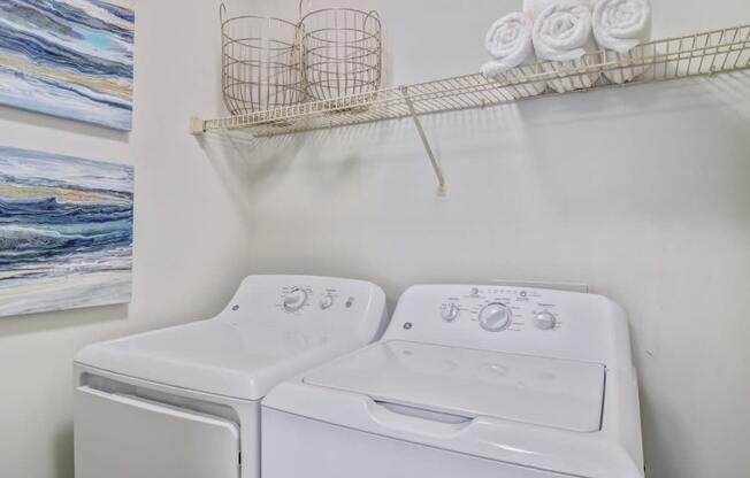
width across the metal mesh basket located at 341,52: 0.30 meters
the shelf support bracket located at 426,143 physical width: 0.02 meters
bigger object the white appliance door handle located at 416,419 | the white washing machine lid located at 472,383: the white washing machine lid
the metal mesh basket located at 341,52 to the white washing machine lid located at 472,383 dist: 1.25 meters
